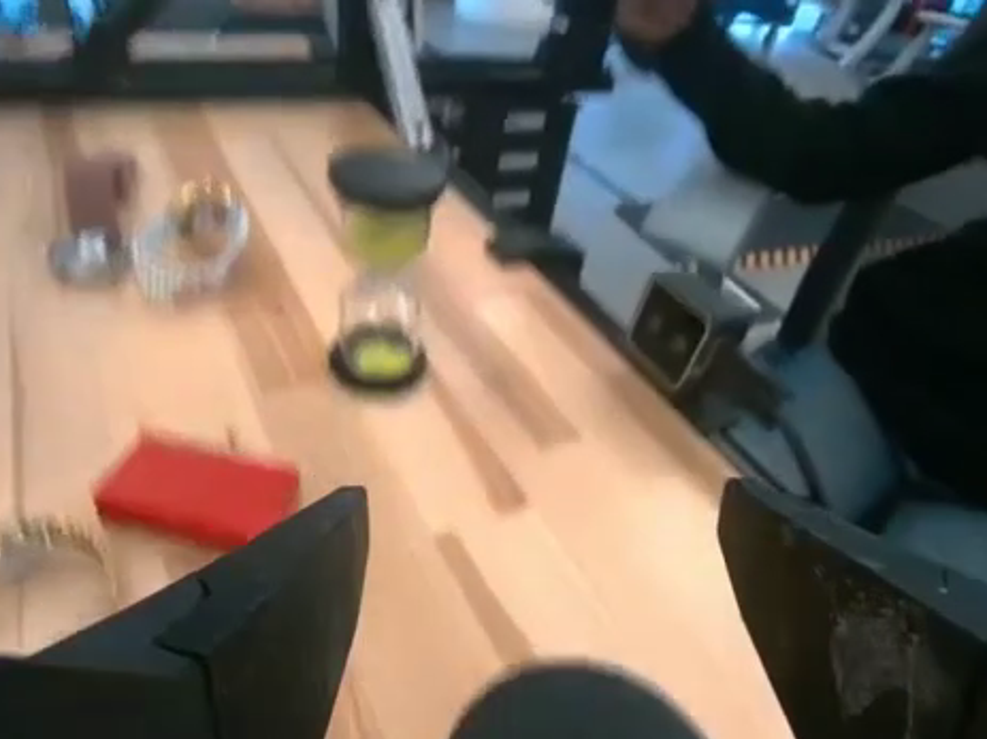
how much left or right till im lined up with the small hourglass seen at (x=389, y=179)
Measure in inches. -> left by 2.0 inches
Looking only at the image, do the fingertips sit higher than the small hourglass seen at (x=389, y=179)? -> no
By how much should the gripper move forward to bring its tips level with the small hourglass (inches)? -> 7.0 inches
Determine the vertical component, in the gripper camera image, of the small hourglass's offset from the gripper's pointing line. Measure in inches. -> up by 1.6 inches
